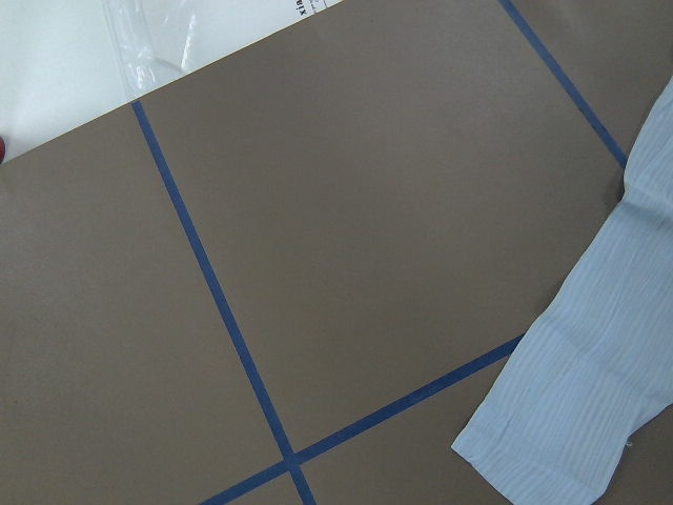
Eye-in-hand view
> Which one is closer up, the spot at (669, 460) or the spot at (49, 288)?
spot at (669, 460)
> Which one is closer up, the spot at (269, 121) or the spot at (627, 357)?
spot at (627, 357)
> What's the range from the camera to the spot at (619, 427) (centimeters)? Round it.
41
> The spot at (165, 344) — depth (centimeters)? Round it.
45
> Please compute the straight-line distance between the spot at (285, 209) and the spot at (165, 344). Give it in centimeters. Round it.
17
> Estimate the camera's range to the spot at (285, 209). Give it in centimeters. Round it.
48
